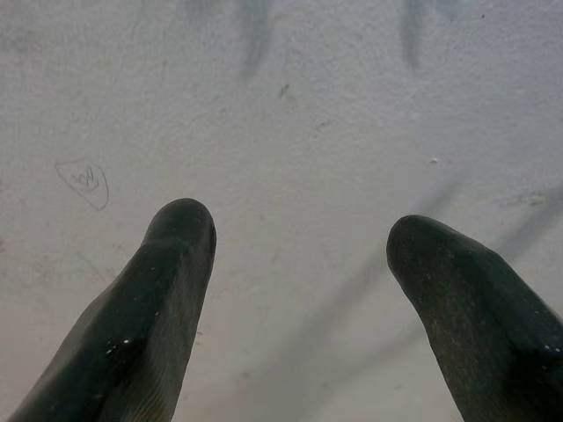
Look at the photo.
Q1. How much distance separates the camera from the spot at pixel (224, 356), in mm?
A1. 378

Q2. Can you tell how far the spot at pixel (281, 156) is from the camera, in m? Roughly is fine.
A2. 0.24

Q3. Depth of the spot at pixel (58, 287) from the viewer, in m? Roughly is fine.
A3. 0.31

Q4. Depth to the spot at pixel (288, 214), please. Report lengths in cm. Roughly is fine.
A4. 27

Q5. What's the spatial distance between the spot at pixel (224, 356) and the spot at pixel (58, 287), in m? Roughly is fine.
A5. 0.17

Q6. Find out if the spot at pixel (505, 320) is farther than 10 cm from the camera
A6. no

